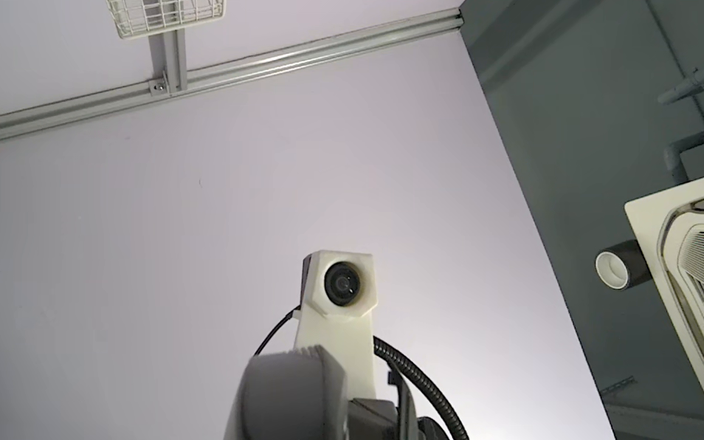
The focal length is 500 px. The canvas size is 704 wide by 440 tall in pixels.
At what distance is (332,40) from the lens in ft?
2.915

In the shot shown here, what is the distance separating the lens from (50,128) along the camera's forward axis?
74.1cm

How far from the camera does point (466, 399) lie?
87.5 centimetres

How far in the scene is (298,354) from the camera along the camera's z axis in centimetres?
9.7

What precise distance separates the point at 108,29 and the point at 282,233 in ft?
1.284

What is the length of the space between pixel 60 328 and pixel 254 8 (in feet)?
1.759

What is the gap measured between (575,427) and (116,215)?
84.0 centimetres

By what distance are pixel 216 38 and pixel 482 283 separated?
0.596 meters

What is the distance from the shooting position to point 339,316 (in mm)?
268

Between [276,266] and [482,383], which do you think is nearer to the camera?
[276,266]

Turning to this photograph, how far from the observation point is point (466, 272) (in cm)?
91.1

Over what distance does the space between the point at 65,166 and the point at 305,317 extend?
65.5 cm

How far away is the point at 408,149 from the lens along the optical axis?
917mm

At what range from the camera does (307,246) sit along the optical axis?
834 mm

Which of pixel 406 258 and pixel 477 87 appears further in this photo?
pixel 477 87

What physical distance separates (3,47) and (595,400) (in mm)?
1054

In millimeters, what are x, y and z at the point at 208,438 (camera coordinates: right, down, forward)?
(-223, 311, 748)

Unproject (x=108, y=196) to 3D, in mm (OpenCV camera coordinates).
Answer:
(-395, -37, 753)

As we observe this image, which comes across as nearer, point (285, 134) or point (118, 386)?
point (118, 386)

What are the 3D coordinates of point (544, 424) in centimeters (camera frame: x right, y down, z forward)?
(31.7, 32.1, 90.5)

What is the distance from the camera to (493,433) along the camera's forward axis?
34.59 inches

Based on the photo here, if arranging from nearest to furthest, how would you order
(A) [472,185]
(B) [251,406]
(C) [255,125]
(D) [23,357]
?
(B) [251,406] < (D) [23,357] < (C) [255,125] < (A) [472,185]

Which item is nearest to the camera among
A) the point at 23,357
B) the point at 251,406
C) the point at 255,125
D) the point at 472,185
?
the point at 251,406
